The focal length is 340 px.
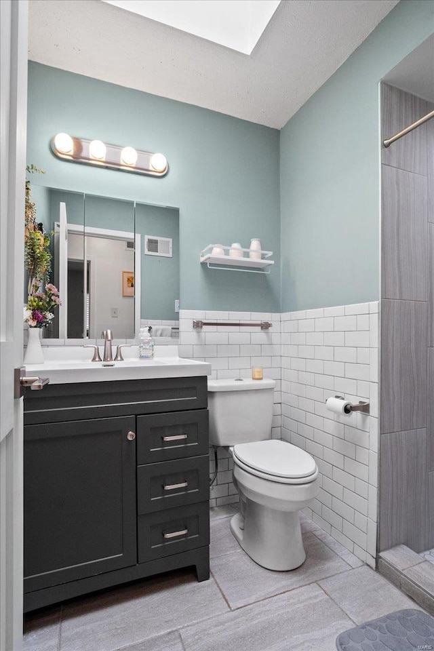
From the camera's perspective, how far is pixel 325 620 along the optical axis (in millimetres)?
1302

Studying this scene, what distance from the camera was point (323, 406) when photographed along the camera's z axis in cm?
196

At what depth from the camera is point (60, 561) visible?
4.23ft

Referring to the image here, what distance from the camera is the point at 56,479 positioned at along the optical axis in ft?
4.23

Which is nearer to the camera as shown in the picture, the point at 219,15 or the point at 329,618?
the point at 329,618

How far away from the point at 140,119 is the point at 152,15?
20.7 inches

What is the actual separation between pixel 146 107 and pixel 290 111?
93 cm

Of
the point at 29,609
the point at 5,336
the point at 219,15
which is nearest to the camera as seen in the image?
the point at 5,336

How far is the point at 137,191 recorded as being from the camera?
2.03m

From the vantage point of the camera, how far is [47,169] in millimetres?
1838

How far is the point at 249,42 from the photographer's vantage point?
174 centimetres

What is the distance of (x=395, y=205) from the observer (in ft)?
5.35

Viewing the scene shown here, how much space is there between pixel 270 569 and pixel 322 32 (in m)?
2.56

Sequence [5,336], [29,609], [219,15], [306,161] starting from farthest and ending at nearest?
[306,161], [219,15], [29,609], [5,336]

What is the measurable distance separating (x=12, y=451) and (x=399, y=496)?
1642 mm

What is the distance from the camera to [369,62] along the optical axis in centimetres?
165

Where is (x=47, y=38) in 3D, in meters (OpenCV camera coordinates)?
(-0.83, -1.41, 1.68)

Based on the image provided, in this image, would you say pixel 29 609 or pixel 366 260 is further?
pixel 366 260

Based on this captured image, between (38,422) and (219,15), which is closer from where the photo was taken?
(38,422)

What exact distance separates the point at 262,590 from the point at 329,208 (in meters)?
1.92

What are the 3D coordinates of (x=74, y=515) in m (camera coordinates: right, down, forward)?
(-0.55, 0.73, 1.31)

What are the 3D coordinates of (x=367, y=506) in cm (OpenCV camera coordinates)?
(71, 86, 162)

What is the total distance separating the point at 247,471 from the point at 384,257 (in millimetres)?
1192
